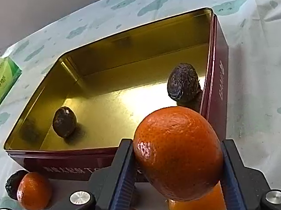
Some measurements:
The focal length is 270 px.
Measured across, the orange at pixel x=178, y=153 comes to 33 mm.
